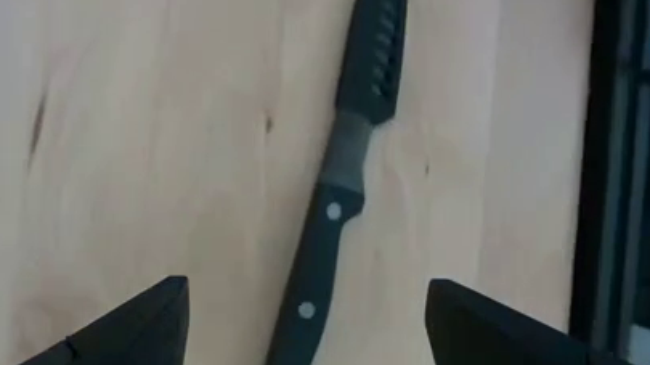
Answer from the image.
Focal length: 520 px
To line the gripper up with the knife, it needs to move 35 mm to the right.
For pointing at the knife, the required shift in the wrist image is up.
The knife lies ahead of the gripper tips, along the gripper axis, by 118 mm.
